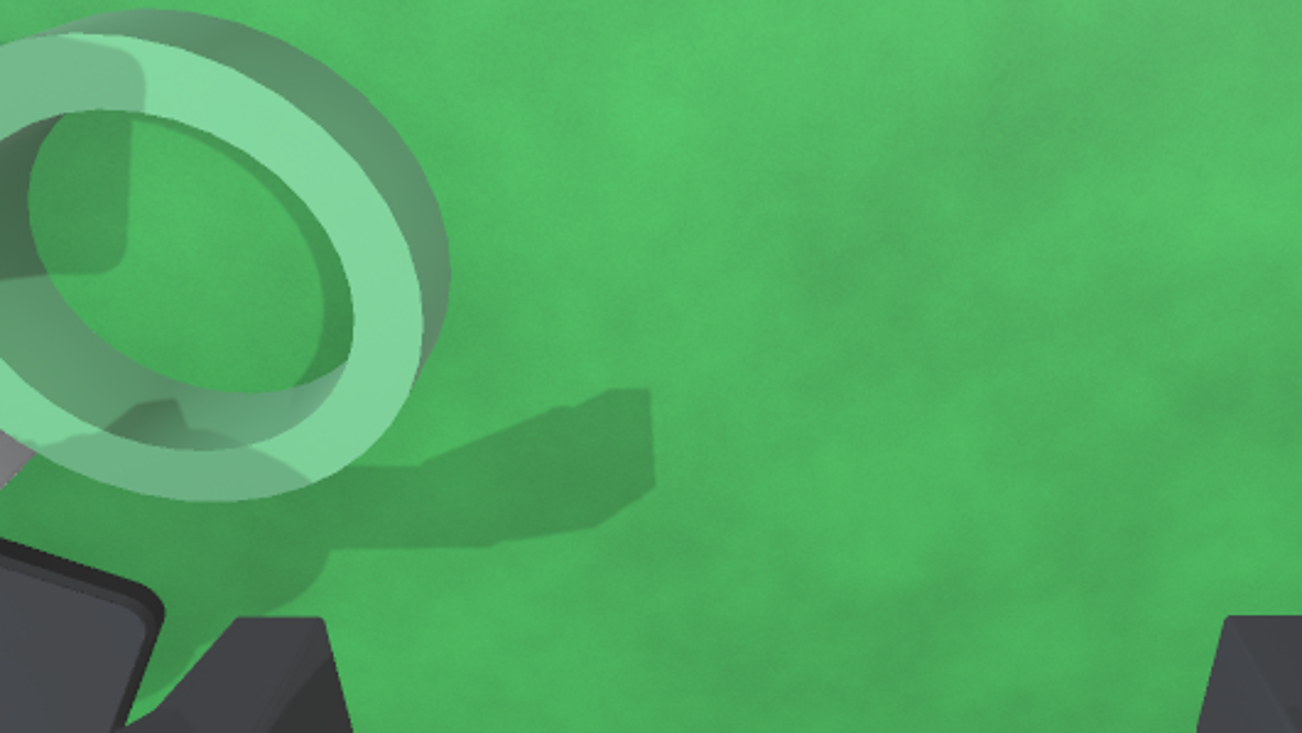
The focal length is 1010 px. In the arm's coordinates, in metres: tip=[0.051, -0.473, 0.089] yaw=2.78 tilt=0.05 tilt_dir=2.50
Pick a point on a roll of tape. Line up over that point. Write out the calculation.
Roll of tape: at (315, 153)
Spot straight below the gripper: (748, 234)
Gap right in the image ≈ -0.082 m
Gap up in the image ≈ 0.028 m
Image right, in the arm's axes = (cos(yaw), sin(yaw)) = (cos(2.78), sin(2.78)) = (-0.935, 0.354)
Image up, in the arm's axes = (-sin(yaw), cos(yaw)) = (-0.354, -0.935)
Move = gap right × image right + gap up × image up = -0.082 × (-0.935, 0.354) + 0.028 × (-0.354, -0.935) = (0.067, -0.055) m
Goal = tip + move = (0.051, -0.473) + (0.067, -0.055) = (0.118, -0.528) m
Length of the move = √(0.067² + (-0.055)²) = 0.087 m
Lined up before moving (within 0.02 m)? 0.087 ≥ 0.02, so no
